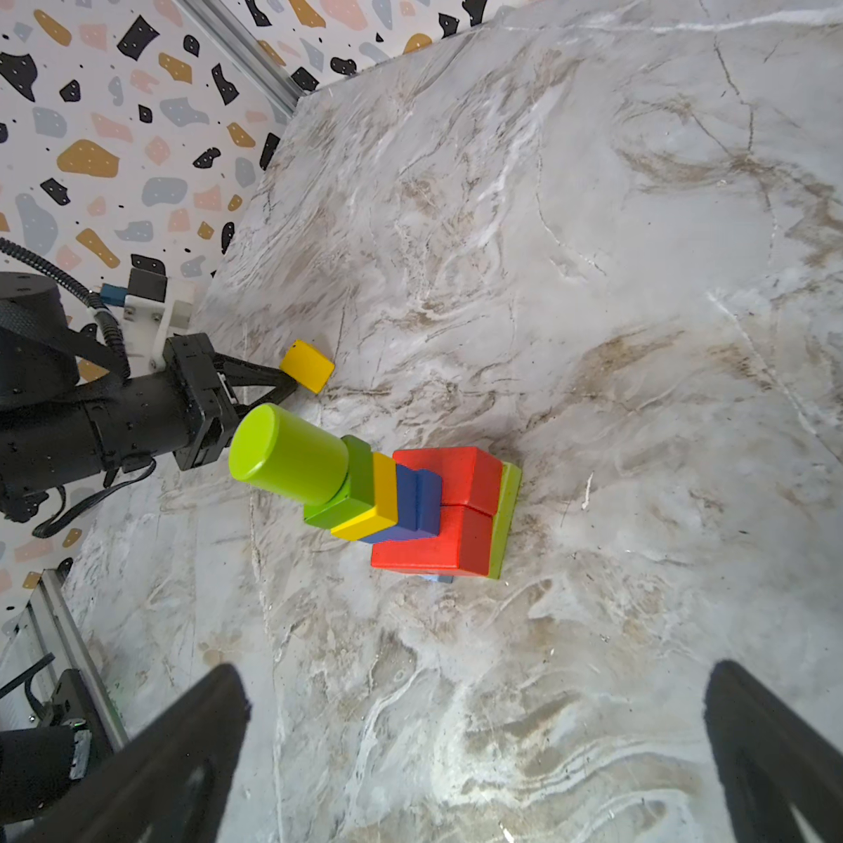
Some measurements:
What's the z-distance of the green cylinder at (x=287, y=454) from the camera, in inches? About 7.0in.
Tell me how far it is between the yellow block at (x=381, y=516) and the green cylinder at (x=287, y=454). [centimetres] My estimate is 5.1cm.
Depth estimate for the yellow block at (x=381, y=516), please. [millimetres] 209mm or so.
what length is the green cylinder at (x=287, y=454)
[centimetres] That's around 4.5cm.
